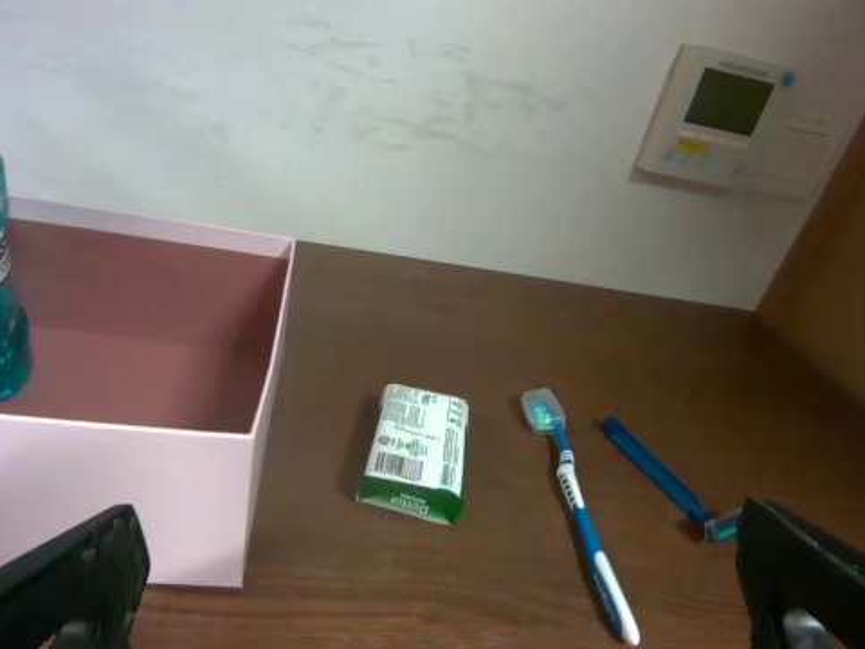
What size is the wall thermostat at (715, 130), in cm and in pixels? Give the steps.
True span ≈ 12.5 cm
Edge pixels: (702, 181), (735, 54)
Span in pixels = √((735 − 702)² + (181 − 54)²) = 131 px
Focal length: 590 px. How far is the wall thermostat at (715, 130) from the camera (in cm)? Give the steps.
Depth = focal length × true span ÷ span in pixels = 590 × 12.5 ÷ 131 = 56.3 cm
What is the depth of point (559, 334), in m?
0.56
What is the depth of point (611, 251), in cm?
66.5
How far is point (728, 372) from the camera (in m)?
0.57
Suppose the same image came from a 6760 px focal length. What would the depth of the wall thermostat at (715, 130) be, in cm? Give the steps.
Depth = focal length × true span ÷ span in pixels = 6760 × 12.5 ÷ 131 = 645.0 cm
